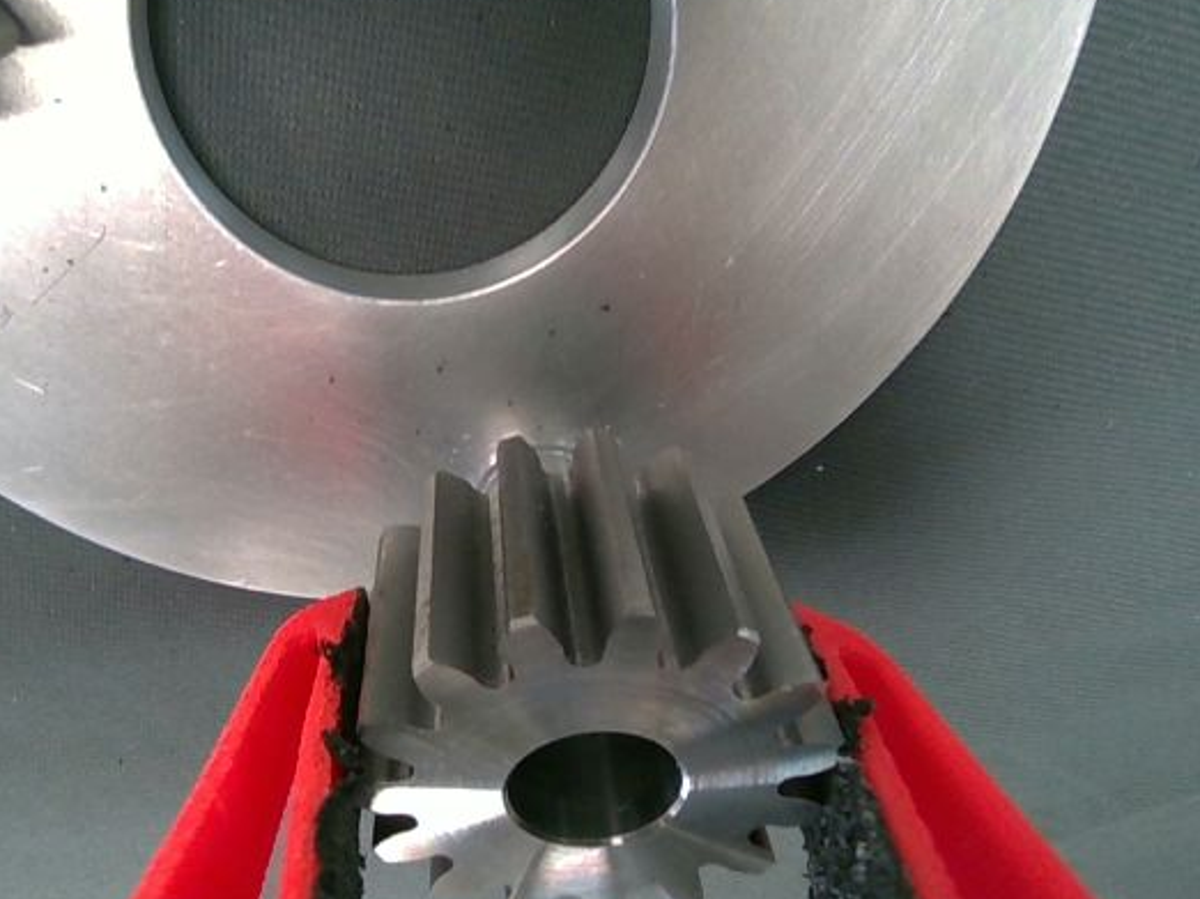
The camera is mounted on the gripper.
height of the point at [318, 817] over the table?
The point at [318, 817] is 0.051 meters above the table.
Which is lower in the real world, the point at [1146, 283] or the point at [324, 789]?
The one that's lower is the point at [1146, 283].
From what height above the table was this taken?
The lens's height over the table is 0.095 meters.
